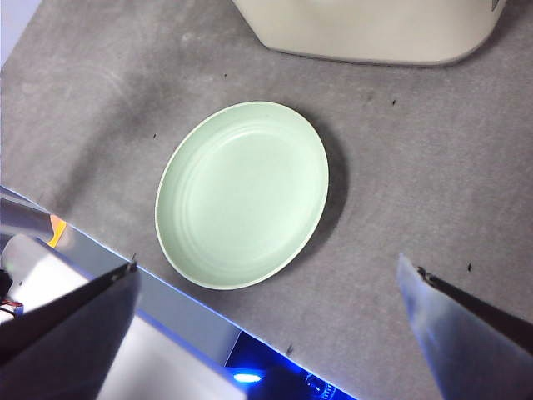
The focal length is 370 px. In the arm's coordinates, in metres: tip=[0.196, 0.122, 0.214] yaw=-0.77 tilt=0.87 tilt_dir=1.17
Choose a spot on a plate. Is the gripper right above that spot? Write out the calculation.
Plate: at (241, 195)
Going straight down, the gripper lands at: (371, 327)
Offset right in the image ≈ -0.119 m
Offset up in the image ≈ 0.135 m
Image right, in the arm's axes = (cos(yaw), sin(yaw)) = (cos(-0.77), sin(-0.77)) = (0.718, -0.696)
Image up, in the arm's axes = (-sin(yaw), cos(yaw)) = (0.696, 0.718)
Move = offset right · image right + offset up · image up = -0.119 · (0.718, -0.696) + 0.135 · (0.696, 0.718) = (0.009, 0.180) m
Target = tip + move = (0.196, 0.122) + (0.009, 0.180) = (0.205, 0.302) m
Length of the move = √(0.009² + 0.180²) = 0.180 m
Lined up (within 0.02 m)? 0.180 ≥ 0.02, so no
